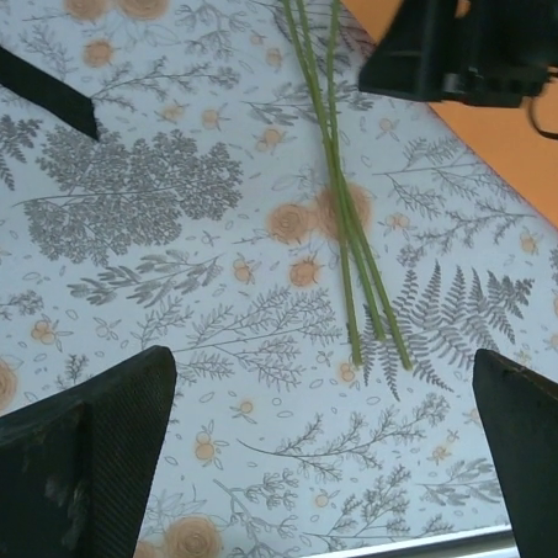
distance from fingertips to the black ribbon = 342 millimetres
